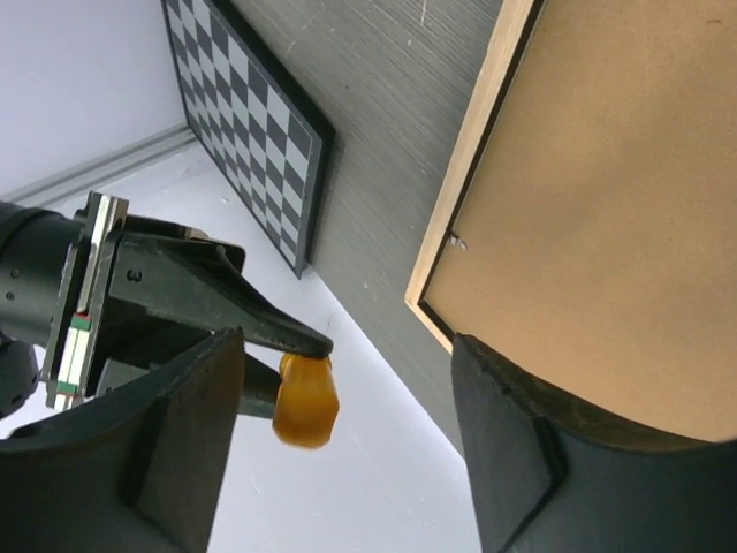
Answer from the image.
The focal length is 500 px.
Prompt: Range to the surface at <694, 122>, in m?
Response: 0.194 metres

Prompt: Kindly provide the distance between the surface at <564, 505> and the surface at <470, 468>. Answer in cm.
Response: 5.8 centimetres

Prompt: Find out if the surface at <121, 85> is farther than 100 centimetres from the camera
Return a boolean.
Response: false

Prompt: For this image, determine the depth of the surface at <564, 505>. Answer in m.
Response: 0.071 metres

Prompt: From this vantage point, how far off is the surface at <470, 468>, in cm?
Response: 12.6 centimetres

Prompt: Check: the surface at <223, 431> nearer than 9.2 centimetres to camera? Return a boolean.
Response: false

